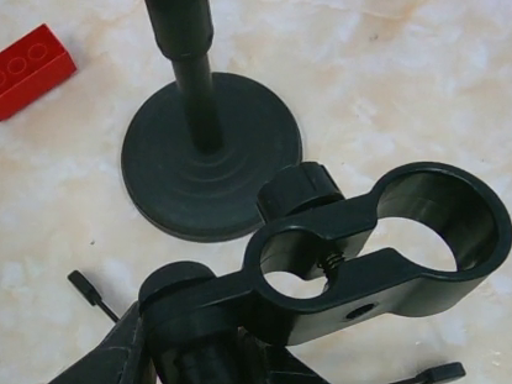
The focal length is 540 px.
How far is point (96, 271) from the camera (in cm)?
31.8
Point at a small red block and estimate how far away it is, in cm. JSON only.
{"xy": [32, 66], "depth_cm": 34.9}
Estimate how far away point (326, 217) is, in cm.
10.9
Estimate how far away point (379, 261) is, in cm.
10.7
